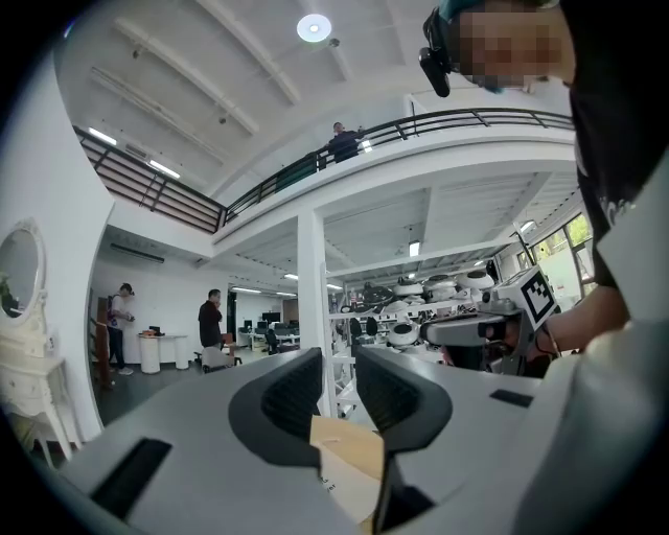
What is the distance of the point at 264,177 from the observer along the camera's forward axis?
193.18 inches

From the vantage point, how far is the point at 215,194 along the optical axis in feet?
12.91

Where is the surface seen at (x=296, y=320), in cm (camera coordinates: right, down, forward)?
(-164.6, 198.4, 596.8)

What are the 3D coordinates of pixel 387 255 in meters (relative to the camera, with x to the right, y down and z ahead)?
(1.248, -0.370, 3.922)

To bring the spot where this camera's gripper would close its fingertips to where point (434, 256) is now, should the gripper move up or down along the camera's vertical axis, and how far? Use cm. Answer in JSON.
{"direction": "up", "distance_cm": 17.0}

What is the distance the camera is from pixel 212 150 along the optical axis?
11.268 ft

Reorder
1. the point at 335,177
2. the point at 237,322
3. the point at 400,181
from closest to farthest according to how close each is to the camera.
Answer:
the point at 400,181
the point at 335,177
the point at 237,322

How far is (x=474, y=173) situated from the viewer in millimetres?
1239

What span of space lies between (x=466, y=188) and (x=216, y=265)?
567.2 centimetres

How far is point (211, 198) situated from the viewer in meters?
3.98

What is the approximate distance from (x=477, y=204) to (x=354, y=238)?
2.31 meters

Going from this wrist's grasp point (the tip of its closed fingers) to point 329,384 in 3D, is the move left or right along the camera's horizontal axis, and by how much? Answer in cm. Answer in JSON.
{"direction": "left", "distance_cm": 9.1}

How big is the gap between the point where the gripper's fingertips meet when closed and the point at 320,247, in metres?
1.72

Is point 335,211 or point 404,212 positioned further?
point 404,212

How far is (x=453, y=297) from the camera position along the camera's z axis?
115.2 cm

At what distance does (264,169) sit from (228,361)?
559.9 cm

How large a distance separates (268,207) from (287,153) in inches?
142.35

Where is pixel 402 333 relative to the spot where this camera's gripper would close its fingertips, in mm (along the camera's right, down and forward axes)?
(595, 544, 1251)

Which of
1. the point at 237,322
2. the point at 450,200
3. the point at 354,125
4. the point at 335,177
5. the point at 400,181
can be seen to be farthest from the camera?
the point at 237,322

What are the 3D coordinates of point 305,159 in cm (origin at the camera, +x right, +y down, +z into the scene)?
(-54.8, -187.5, 233.3)

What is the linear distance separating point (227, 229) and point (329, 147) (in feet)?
7.33

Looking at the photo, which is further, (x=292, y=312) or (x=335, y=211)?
(x=292, y=312)

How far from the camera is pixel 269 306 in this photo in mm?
6234

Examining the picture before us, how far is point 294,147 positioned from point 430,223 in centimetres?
450.8

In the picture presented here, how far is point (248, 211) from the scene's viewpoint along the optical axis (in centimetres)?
222.2

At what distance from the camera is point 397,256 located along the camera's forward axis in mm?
3450

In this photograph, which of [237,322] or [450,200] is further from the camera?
[237,322]
